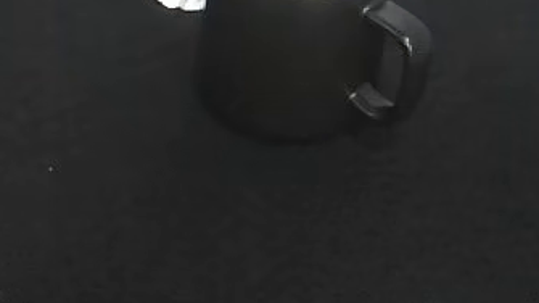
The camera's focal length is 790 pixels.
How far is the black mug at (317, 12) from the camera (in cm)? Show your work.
Real span ≈ 8.4 cm
Opposite edges: (205, 12), (407, 12)
Apparent span = 407 - 205 = 202 px
Distance from the camera = focal length × real span / apparent span = 790 × 8.4 / 202 = 32.9 cm
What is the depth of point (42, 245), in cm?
32.2
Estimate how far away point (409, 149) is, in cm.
35.0
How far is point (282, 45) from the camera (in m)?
0.317
